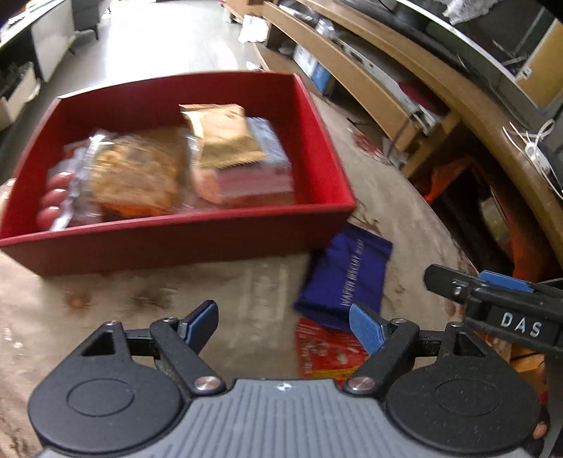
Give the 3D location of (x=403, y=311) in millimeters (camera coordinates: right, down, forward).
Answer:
(111, 62, 220)

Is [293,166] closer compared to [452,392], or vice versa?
[452,392]

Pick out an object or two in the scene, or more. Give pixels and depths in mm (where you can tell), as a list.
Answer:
- gold packet (221, 137): 166 mm
- red box (169, 242): 154 mm
- flat pink-and-grey packet (260, 173): 178 mm
- red-and-yellow packet (324, 352): 190 mm
- clear-wrapped waffle packet (137, 175)

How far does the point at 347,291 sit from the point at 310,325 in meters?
0.040

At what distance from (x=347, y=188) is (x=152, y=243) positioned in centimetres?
13.2

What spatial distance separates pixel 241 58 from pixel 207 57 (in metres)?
0.142

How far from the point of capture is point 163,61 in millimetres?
772

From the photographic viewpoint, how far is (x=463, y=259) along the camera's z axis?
266mm

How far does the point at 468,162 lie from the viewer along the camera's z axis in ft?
1.069

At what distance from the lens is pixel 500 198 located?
29.6cm

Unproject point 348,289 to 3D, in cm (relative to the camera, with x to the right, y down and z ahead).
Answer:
(5.1, 3.6, 20.3)

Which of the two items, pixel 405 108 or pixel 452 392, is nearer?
pixel 452 392

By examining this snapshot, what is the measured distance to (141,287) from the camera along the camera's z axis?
0.587 ft

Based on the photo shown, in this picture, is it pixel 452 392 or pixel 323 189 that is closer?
pixel 452 392

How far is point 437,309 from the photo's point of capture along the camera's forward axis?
230 millimetres

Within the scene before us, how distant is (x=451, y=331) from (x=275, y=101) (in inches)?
10.35

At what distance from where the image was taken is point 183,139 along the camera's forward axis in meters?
0.243

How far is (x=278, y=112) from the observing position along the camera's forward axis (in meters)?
0.263
